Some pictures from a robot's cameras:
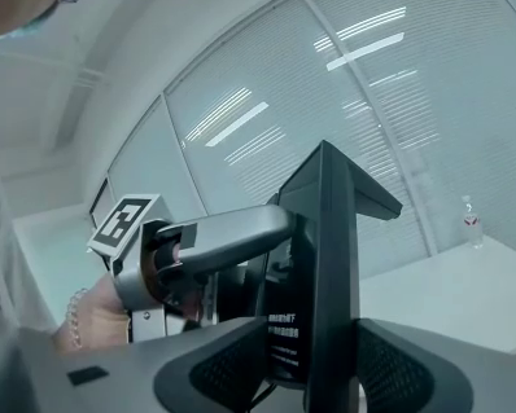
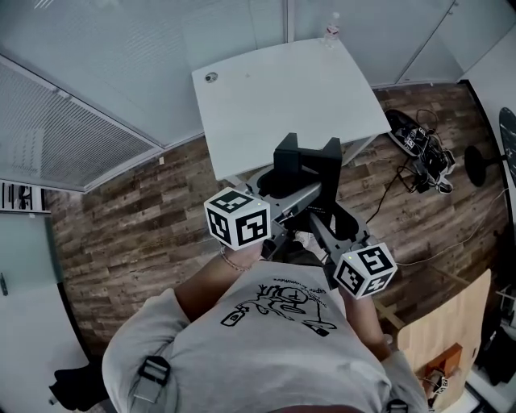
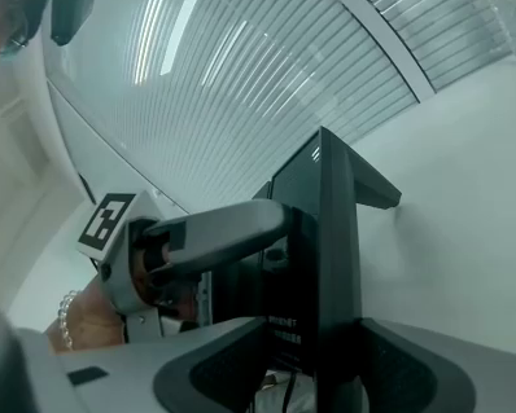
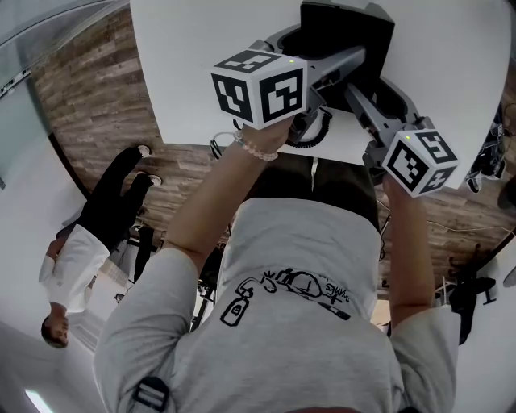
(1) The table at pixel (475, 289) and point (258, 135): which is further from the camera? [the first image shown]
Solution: point (258, 135)
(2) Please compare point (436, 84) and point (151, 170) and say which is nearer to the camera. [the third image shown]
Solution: point (436, 84)
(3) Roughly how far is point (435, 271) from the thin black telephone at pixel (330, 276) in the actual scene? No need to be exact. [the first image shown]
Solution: 83 cm
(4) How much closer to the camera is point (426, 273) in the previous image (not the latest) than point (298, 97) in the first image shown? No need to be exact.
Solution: 81 cm
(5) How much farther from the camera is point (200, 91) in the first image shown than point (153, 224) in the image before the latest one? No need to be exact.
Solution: 107 cm
